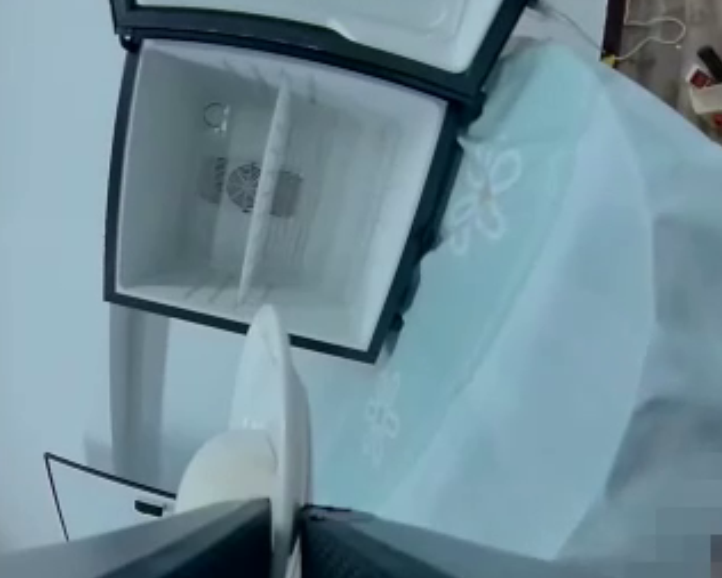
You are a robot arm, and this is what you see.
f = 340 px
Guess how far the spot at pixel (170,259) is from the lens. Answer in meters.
About 0.591m.
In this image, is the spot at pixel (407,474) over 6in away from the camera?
Yes.
